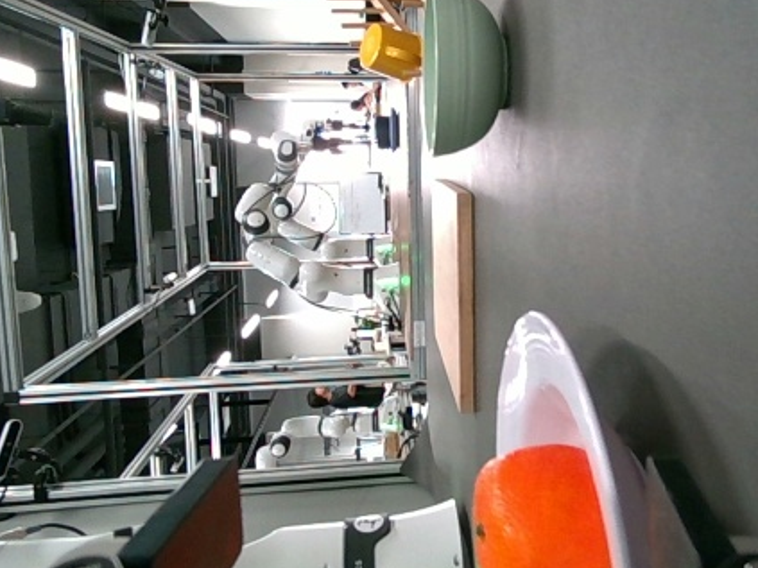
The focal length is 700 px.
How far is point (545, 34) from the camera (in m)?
0.405
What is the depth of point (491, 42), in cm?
49.2
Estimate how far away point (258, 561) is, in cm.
78.6
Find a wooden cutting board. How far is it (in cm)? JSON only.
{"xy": [454, 219], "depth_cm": 75.0}
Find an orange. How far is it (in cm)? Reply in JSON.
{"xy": [536, 515], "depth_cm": 27.0}
